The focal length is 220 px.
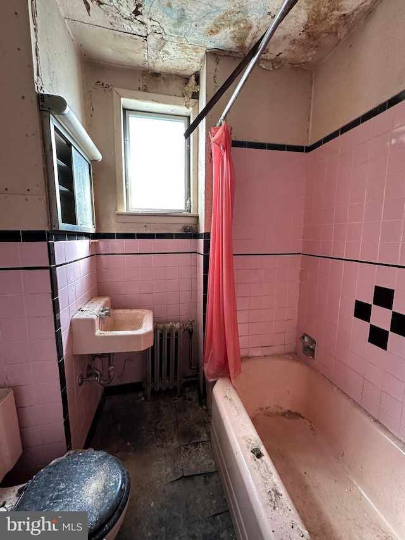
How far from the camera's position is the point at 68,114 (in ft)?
3.25

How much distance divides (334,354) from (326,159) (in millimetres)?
1311

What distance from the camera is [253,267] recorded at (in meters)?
1.71

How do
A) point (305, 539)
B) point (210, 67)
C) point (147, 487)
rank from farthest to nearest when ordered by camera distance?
point (210, 67), point (147, 487), point (305, 539)

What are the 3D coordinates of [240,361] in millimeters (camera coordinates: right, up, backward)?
(265, -634, -1540)

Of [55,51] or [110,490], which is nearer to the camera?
[110,490]

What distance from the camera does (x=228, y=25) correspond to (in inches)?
50.2

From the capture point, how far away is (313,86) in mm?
1611

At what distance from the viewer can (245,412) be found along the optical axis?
118 cm

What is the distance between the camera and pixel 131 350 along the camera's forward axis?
1.36 m

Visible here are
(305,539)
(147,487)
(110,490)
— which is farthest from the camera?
(147,487)

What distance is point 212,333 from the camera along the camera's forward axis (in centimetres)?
154

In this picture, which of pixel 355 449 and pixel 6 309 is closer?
pixel 6 309

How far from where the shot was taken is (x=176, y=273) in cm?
188

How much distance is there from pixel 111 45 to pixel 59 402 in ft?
7.03

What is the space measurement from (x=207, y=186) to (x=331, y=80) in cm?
103

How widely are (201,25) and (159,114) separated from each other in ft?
2.20

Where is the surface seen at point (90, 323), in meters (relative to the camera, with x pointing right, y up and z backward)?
(-0.65, -0.31, -1.29)

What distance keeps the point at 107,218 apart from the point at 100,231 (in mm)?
112

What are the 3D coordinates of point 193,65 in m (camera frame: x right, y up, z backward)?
(-0.07, 1.48, -1.61)

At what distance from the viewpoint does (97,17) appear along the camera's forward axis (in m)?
1.24

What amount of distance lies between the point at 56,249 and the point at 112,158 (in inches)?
38.9

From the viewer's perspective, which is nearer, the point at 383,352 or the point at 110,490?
the point at 110,490
